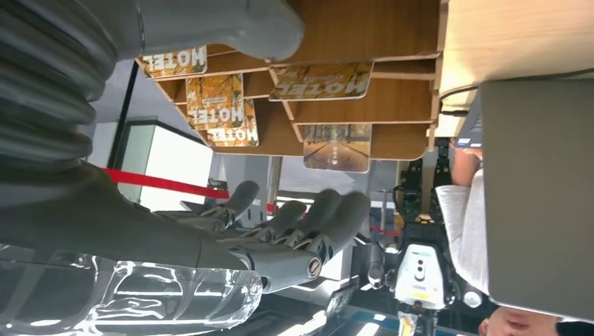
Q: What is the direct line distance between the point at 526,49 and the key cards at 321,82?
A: I'd say 25.7 centimeters.
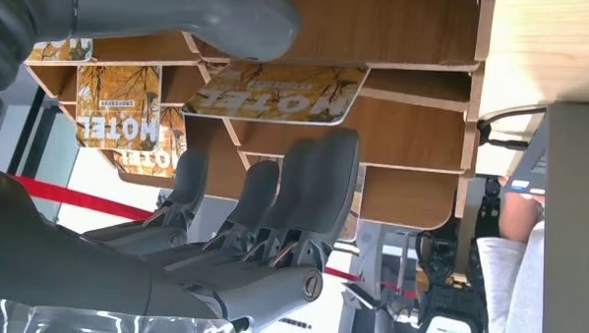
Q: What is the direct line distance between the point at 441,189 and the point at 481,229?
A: I'd say 216.1 centimeters.
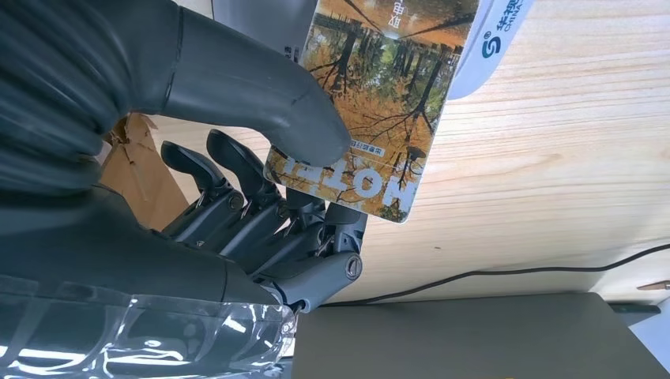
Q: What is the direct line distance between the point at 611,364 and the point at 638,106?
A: I'd say 26.3 centimeters.
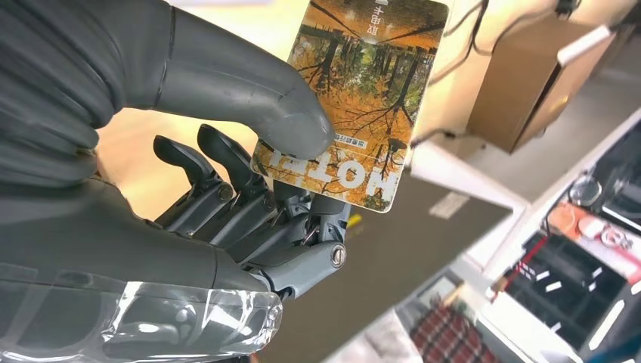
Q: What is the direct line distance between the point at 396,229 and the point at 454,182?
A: I'd say 27.2 centimeters.
